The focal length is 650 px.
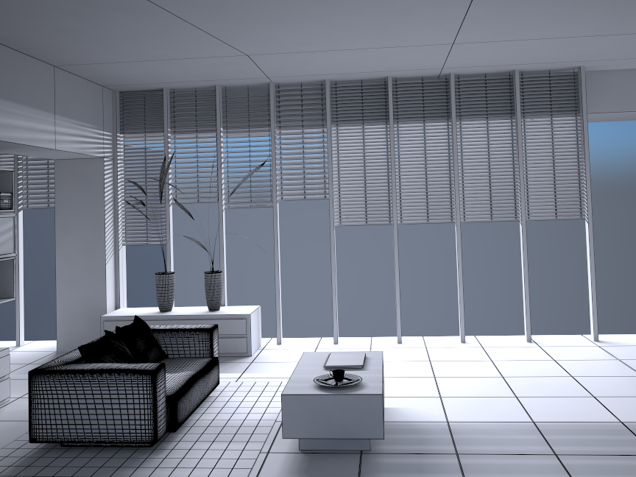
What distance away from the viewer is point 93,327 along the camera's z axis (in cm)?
758

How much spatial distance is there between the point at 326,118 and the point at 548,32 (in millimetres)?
2706

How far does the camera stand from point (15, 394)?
5.90 m

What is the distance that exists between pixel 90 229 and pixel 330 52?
11.6 ft

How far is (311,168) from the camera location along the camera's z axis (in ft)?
25.0

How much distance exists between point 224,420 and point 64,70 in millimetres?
3913

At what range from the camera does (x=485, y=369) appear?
6.26m

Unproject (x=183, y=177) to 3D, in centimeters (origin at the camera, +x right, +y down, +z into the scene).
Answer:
(-162, -73, 777)

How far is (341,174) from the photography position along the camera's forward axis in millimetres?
7570

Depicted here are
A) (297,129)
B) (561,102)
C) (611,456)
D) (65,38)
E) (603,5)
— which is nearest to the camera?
(611,456)

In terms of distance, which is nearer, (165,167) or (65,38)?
(65,38)

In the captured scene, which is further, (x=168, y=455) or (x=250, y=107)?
(x=250, y=107)

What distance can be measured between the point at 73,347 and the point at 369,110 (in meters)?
4.39

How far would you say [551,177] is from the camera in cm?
736

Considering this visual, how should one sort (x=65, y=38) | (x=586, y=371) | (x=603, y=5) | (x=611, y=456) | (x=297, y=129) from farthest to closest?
(x=297, y=129), (x=586, y=371), (x=65, y=38), (x=603, y=5), (x=611, y=456)

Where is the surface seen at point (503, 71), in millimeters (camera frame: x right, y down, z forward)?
(2127, -1912, 7304)

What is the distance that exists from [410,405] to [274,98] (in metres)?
3.95

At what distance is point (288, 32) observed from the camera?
17.4 ft

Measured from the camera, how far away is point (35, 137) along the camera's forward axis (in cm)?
598

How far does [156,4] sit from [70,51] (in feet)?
5.45

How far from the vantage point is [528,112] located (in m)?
7.34

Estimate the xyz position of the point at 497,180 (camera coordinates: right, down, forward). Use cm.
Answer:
(206, -67, 741)

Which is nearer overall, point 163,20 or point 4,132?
point 163,20
